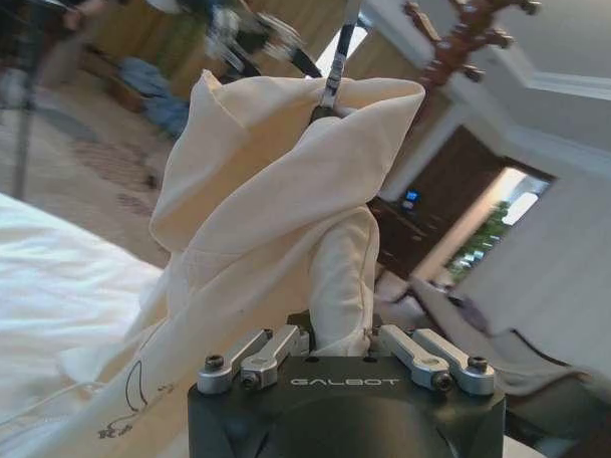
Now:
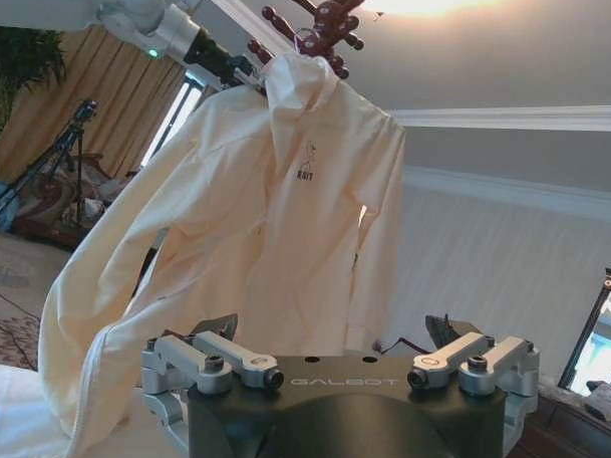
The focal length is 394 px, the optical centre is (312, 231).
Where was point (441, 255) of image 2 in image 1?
[590, 255]
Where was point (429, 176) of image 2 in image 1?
[604, 160]
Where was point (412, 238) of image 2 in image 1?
[559, 227]
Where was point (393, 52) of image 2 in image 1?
[598, 4]
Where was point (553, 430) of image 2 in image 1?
out of view
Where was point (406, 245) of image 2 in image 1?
[550, 233]
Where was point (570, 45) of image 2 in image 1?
out of view
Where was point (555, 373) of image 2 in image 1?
out of view
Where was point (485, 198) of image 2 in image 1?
out of view
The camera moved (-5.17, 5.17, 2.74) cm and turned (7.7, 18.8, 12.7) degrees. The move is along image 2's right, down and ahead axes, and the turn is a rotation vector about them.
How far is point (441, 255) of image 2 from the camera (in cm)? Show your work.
Match in image 1: (590, 255)
Lens distortion: small
With the camera's turn undone = (590, 255) rotated by (-7.7, -18.8, -12.7) degrees = (434, 261)
Shift in x = 434 - 441 = -7 px, too small to triangulate
Depth by eye ≈ 407.0 cm
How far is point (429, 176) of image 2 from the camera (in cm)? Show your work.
Match in image 1: (604, 160)
Lens distortion: small
With the camera's turn undone = (604, 160) rotated by (-7.7, -18.8, -12.7) degrees = (423, 181)
Shift in x = 423 - 429 = -6 px, too small to triangulate
Depth by eye ≈ 461.1 cm
